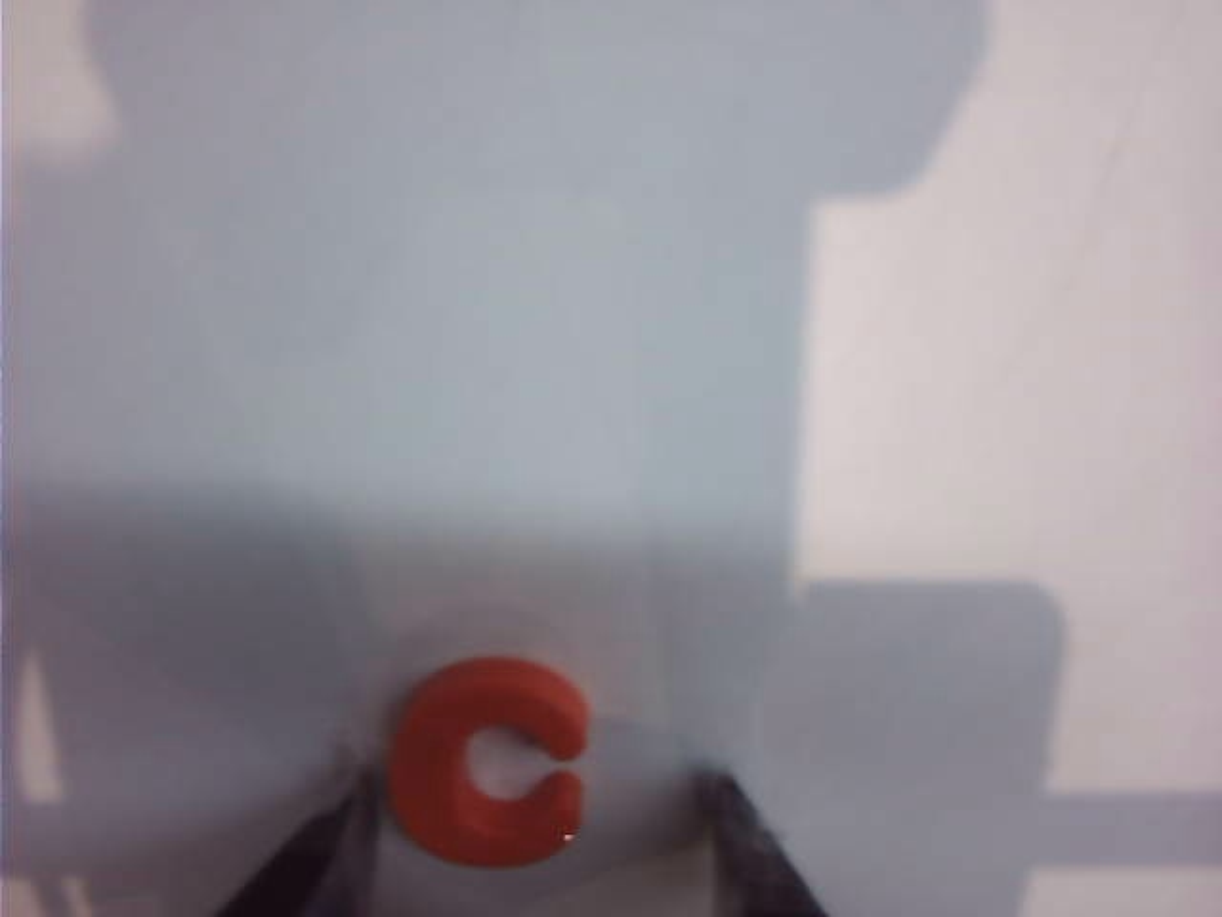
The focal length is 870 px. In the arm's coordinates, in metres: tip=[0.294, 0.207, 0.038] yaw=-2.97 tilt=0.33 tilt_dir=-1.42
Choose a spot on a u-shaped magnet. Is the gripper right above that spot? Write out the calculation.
U-shaped magnet: at (464, 826)
Where the gripper would land: (544, 772)
Offset right in the picture ≈ -0.009 m
Offset up in the picture ≈ -0.005 m
Picture right, in the arm's axes = (cos(yaw), sin(yaw)) = (cos(-2.97), sin(-2.97)) = (-0.985, -0.171)
Picture up, in the arm's axes = (-sin(yaw), cos(yaw)) = (0.171, -0.985)
Move = offset right × picture right + offset up × picture up = -0.009 × (-0.985, -0.171) + (-0.005) × (0.171, -0.985) = (0.008, 0.006) m
New position = tip + move = (0.294, 0.207) + (0.008, 0.006) = (0.302, 0.213) m
Length of the move = √(0.008² + 0.006²) = 0.010 m
Lined up (within 0.02 m)? 0.010 < 0.02, so yes
